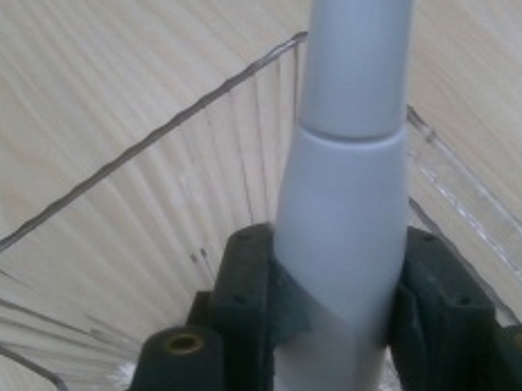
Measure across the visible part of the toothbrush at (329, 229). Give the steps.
Physical size ≈ 2.3 cm
Edge pixels: (276, 227), (405, 232)
Apparent size = √((405 - 276)² + (232 - 227)²) = 129 px
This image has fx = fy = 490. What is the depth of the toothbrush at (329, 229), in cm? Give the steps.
Distance = focal length · physical size / apparent size = 490 · 2.3 / 129 = 8.7 cm
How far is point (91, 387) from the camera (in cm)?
18.7
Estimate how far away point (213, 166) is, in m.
0.220
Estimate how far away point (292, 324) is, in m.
0.093
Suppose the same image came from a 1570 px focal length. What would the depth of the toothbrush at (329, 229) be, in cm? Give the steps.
Distance = focal length · physical size / apparent size = 1570 · 2.3 / 129 = 28.0 cm
